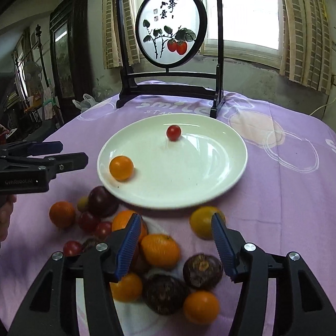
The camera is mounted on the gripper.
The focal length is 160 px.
Looking through the camera, the point at column 89, row 255 is about 6.6cm away.
Going straight from the white plate at column 215, row 165 to the orange fruit at column 120, row 168 covers 14.9cm.
The extra depth of the small red tomato at column 174, row 132 over the orange fruit at column 120, row 168 is 7.5cm.
The direct distance between the small red tomato at column 174, row 132 and the yellow-orange fruit at column 203, row 222 works out to 19.5cm.
Going straight from the point at column 89, row 255 to the point at column 163, row 63 covers 53.0cm.
Of the point at column 163, row 63 and the yellow-orange fruit at column 203, row 222, the one with the larger depth is the point at column 163, row 63.
In camera coordinates, the white plate at column 215, row 165 has a depth of 25.4cm.
